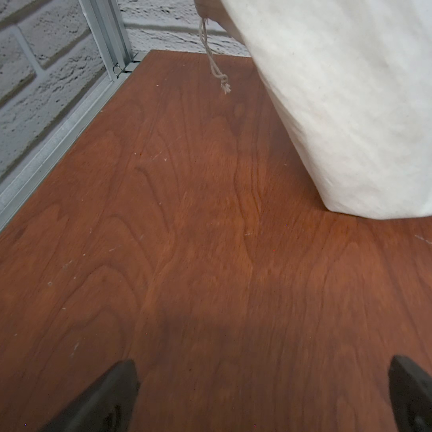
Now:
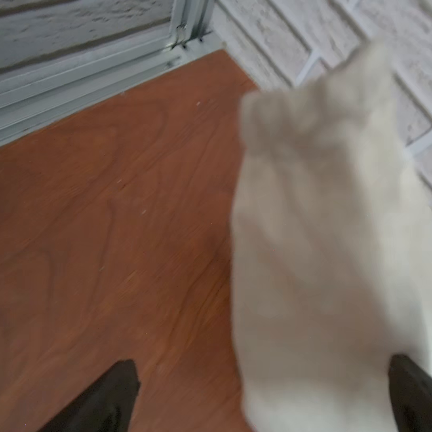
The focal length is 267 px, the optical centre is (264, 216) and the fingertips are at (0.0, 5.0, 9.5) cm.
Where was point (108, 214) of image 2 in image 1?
[141, 173]
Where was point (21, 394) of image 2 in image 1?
[157, 295]
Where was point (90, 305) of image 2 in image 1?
[167, 226]
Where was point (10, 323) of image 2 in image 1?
[119, 263]
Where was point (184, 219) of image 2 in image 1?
[198, 147]
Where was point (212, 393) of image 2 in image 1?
[303, 226]
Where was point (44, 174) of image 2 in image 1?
[81, 178]
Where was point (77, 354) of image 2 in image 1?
[179, 256]
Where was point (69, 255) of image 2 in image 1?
[131, 208]
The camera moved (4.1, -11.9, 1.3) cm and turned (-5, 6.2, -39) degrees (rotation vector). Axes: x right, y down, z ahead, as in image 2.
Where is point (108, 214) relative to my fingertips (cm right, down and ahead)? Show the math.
In image 1: (141, 173)
Lens distortion: small
Without the rotation = (141, 173) rotated by (5, -6.2, 39) degrees = (170, 64)
Parallax in y = 64 - 214 = -150 px
Pixels from centre = 64 - 216 = -152 px
Depth = (focal length × move down - pixels from centre × move ahead) / parallax = (267 × (-11.9) - (-152) × 1.3) / (-150) = (-3177.3 - (-197.6)) / (-150) = -2979.7 / (-150) = 19.9 cm
Right of the camera = (x - centre x) × depth / focal length = (108 - 264) × 19.9 / 267 = -11.6 cm
Down from the camera = (y - centre y) × depth / focal length = (214 - 216) × 19.9 / 267 = -0.1 cm
From the fingertips = (right, down, depth) - fingertips = (-11.6, -0.1, 19.9) - (0.0, 5.0, 9.5) = (-11.6, -5.1, 10.4) cm
Is that point where the fingertips would close? no
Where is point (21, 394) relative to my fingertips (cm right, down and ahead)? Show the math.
In image 1: (157, 295)
Lens distortion: small
Without the rotation = (157, 295) rotated by (5, -6.2, 39) degrees = (105, 178)
Parallax in y = 178 - 394 = -216 px
Pixels from centre = 178 - 216 = -38 px
Depth = (focal length × move down - pixels from centre × move ahead) / parallax = (267 × (-11.9) - (-38) × 1.3) / (-216) = (-3177.3 - (-49.4)) / (-216) = -3127.9 / (-216) = 14.5 cm
Right of the camera ≈ -13.2 cm
Down from the camera ≈ 9.1 cm
From the fingertips = (right, down, depth) - fingertips = (-13.2, 9.1, 14.5) - (0.0, 5.0, 9.5) = (-13.2, 4.1, 5.0) cm
Is that point where the fingertips would close? no
